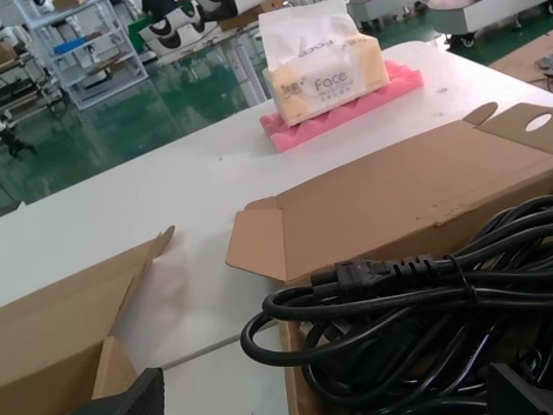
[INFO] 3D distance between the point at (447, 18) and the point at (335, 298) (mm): 2279
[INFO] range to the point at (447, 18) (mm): 2134
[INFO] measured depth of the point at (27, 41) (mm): 5823
